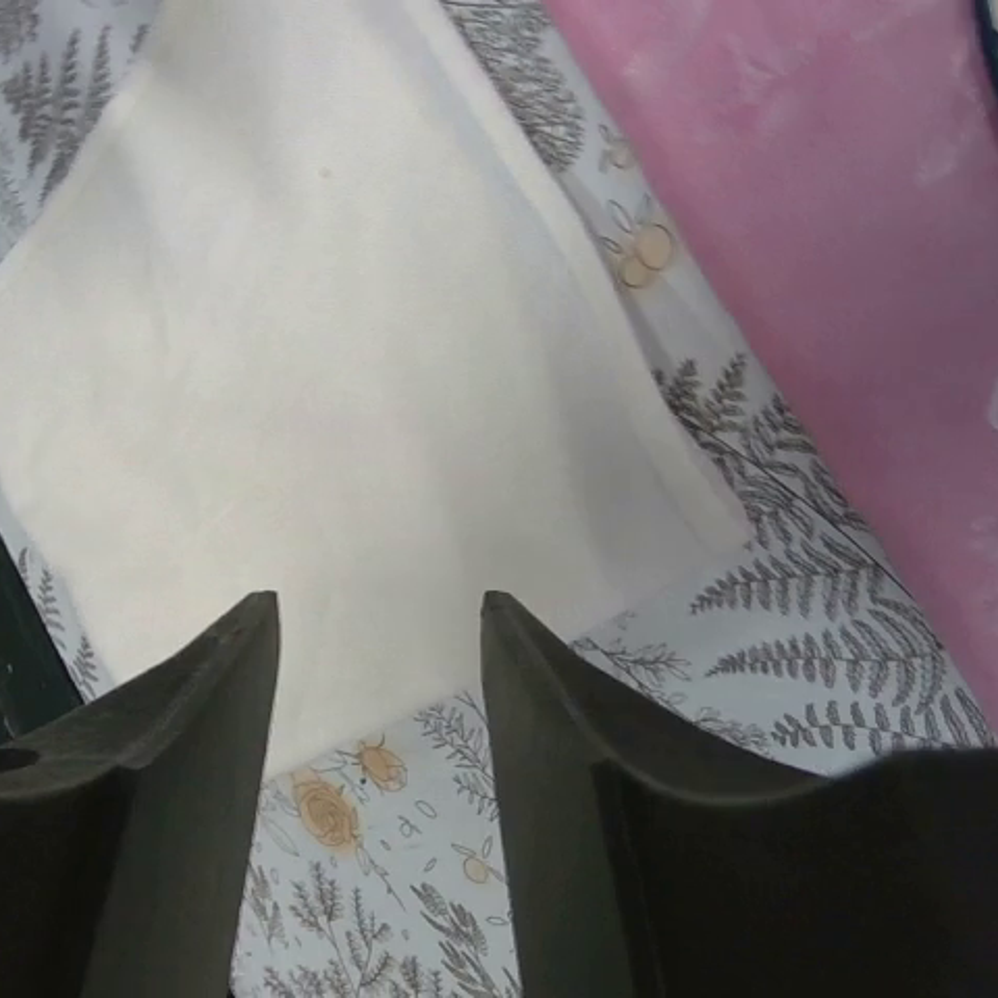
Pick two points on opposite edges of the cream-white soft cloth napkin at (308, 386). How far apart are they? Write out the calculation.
Real size ≈ 24.3 cm
Edges: (132, 78), (475, 677)
Apparent size = √((475 − 132)² + (677 − 78)²) = 690 px
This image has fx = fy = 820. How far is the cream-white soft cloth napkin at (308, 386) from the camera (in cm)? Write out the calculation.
Depth = focal length × real size / apparent size = 820 × 24.3 / 690 = 28.9 cm
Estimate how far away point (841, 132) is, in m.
0.169
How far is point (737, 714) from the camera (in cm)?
21.7
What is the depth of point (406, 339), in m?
0.251
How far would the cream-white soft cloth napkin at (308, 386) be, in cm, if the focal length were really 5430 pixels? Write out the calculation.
Depth = focal length × real size / apparent size = 5430 × 24.3 / 690 = 191.2 cm
